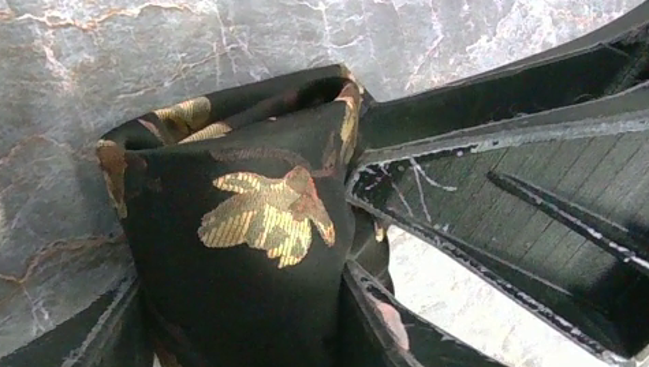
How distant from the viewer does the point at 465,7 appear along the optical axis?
0.900 ft

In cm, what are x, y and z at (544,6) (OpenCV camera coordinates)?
(11.7, -9.6, 33.8)

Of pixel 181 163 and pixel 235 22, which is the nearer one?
pixel 181 163

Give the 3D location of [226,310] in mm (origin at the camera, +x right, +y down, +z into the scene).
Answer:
(-19, 24, 112)

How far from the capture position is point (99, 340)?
0.090 m

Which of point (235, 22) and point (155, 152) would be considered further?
point (235, 22)

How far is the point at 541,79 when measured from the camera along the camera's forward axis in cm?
17.6

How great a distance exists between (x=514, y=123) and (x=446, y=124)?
4.1 cm

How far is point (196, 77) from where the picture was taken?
164 millimetres

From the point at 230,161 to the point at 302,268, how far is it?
2.6 centimetres

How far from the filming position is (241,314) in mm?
112

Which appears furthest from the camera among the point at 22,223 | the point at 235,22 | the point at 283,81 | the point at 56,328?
the point at 235,22

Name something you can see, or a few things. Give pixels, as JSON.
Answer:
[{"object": "tie", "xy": [250, 283]}]

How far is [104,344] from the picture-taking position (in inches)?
3.51

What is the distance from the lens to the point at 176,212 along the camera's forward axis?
0.352 ft

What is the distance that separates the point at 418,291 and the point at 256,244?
162mm

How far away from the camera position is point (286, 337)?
0.116 meters

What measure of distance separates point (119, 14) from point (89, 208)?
0.163ft
